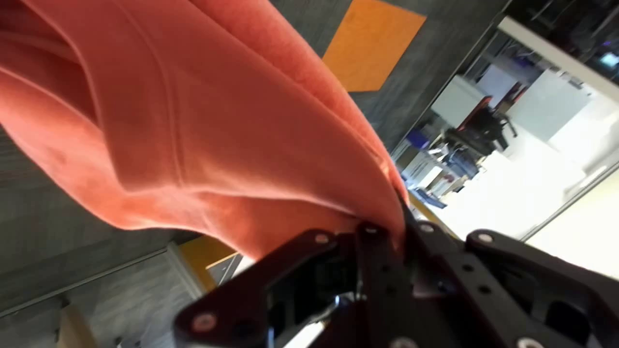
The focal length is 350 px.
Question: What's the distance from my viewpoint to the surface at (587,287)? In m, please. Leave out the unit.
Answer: 0.095

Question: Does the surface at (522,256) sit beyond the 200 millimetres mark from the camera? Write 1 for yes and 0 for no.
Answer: 0

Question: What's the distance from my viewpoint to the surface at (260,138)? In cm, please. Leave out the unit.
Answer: 13.9

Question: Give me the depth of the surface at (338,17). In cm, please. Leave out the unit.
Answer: 220.9

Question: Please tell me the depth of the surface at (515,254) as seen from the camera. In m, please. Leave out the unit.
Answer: 0.110

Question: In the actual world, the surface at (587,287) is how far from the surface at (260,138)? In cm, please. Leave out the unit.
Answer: 11.3

